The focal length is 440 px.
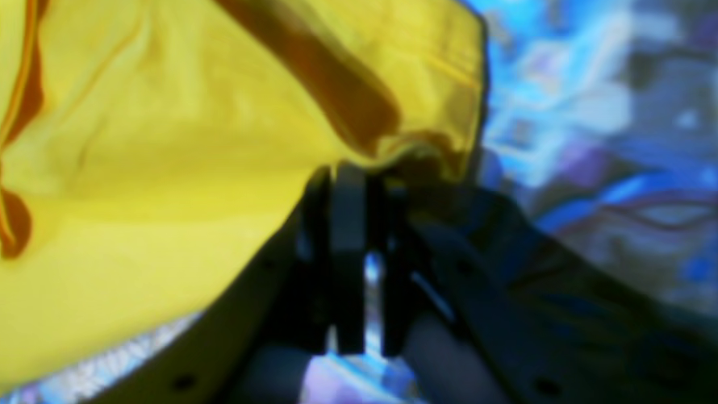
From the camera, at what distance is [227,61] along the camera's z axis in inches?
5.27

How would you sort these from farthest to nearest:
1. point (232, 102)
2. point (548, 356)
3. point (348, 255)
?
point (232, 102) > point (348, 255) > point (548, 356)

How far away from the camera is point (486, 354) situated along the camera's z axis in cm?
6.2

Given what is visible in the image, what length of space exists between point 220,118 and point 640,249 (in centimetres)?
11.9

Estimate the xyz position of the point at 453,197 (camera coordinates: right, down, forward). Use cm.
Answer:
(2.4, -0.1, 11.4)

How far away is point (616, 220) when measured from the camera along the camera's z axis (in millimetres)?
106

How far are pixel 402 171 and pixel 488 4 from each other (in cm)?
4.9

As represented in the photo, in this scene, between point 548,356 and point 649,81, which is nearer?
point 548,356

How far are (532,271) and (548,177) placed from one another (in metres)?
0.024

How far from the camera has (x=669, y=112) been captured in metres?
0.102

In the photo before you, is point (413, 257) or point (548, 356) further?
point (413, 257)

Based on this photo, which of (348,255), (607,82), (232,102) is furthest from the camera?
(232,102)

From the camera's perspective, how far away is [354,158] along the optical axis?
0.118 meters

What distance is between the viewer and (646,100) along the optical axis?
104 mm

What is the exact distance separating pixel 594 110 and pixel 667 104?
15 millimetres

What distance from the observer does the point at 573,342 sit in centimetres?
11.0

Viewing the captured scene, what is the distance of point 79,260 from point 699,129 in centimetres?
19.3

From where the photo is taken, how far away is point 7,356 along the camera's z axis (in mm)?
174

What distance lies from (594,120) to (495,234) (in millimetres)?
36

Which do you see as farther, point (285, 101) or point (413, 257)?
point (285, 101)

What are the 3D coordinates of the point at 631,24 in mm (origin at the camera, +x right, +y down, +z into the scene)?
(64, -42, 105)

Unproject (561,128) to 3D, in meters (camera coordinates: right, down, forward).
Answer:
(0.051, -0.018, 0.111)

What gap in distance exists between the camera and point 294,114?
0.126 m
